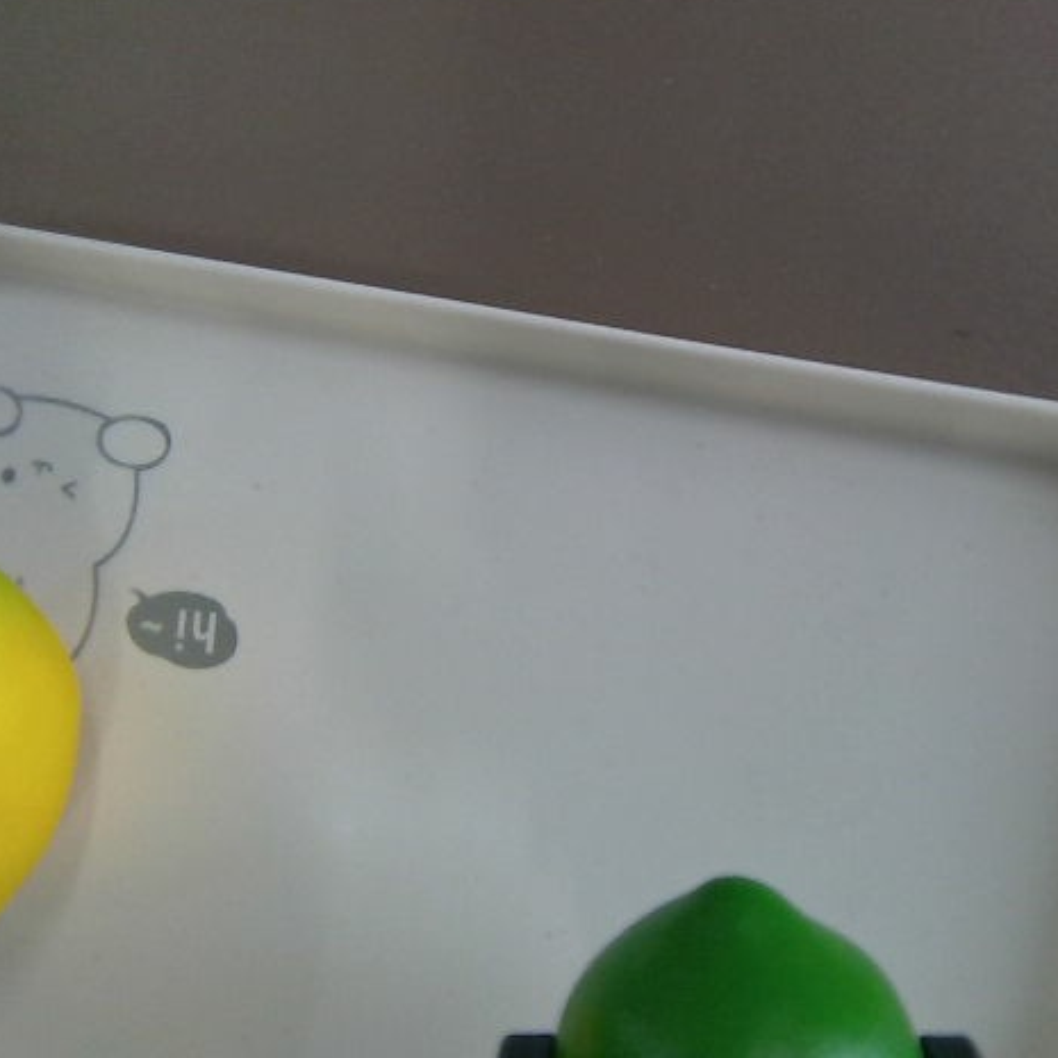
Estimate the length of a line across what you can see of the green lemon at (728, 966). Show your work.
Physical size ≈ 4.0 cm
Edge pixels: (588, 966), (879, 966)
Apparent size = 879 − 588 = 291 px
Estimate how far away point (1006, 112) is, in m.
0.205
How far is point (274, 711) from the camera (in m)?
0.226
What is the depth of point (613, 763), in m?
0.208
